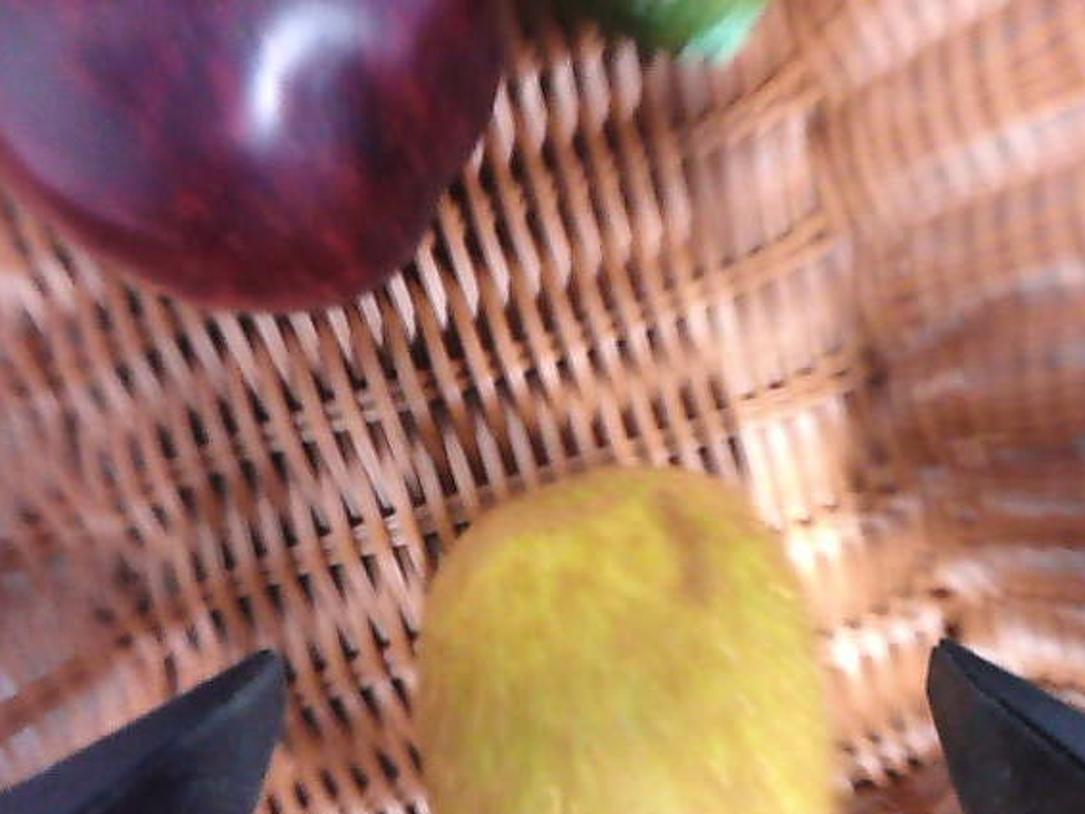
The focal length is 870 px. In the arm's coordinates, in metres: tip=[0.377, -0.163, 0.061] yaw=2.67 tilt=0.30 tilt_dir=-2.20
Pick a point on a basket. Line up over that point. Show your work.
Basket: at (875, 272)
Going straight down, the gripper lands at: (617, 669)
Error right in the image ≈ 0.042 m
Error up in the image ≈ 0.057 m
Image right, in the arm's axes = (cos(yaw), sin(yaw)) = (cos(2.67), sin(2.67)) = (-0.891, 0.454)
Image up, in the arm's axes = (-sin(yaw), cos(yaw)) = (-0.454, -0.891)
Move = error right * image right + error up * image up = 0.042 * (-0.891, 0.454) + 0.057 * (-0.454, -0.891) = (-0.063, -0.032) m
Goal = tip + move = (0.377, -0.163) + (-0.063, -0.032) = (0.314, -0.195) m
Length of the move = sqrt((-0.063)^2 + (-0.032)^2) = 0.071 m
Lined up to begin with (within 0.02 m)? 0.071 >= 0.02, so no
